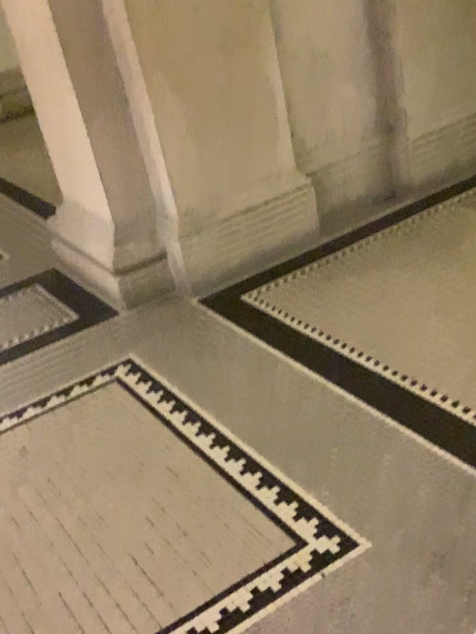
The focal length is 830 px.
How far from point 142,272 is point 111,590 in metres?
1.56

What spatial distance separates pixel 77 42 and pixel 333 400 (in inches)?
58.8

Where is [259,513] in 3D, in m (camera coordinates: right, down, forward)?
(0.05, 0.47, 1.97)

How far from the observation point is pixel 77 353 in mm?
2930

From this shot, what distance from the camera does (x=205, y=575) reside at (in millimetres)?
1816

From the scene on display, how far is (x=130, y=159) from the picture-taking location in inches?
118

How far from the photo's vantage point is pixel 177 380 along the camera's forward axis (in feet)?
8.55

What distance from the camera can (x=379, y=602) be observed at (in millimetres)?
1648

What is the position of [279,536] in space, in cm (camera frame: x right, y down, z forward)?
(9, 51, 188)

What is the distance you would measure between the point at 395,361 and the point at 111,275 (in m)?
1.24

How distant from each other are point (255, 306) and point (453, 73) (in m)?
1.38

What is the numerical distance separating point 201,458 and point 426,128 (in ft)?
6.41

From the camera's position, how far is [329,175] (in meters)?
3.40

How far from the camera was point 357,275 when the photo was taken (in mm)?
3034

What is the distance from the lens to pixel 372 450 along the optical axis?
6.85ft

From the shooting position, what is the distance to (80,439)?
2.42m

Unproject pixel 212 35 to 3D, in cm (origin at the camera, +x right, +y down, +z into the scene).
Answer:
(-9, -96, 288)
